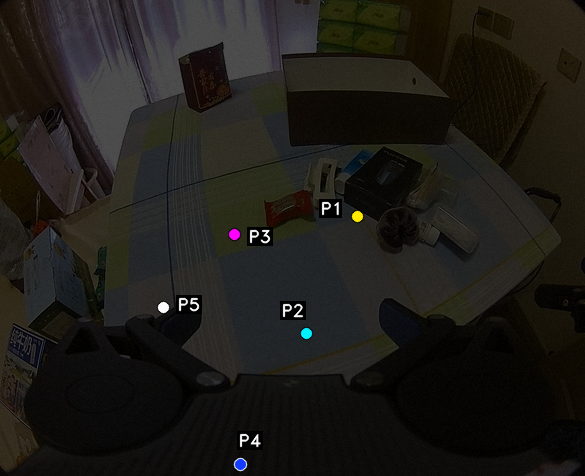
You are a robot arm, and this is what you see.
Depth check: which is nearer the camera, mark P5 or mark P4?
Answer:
mark P4
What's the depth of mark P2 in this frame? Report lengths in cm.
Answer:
29.2 cm
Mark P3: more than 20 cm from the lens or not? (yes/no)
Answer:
yes
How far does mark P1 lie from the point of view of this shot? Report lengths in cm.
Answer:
38.8 cm
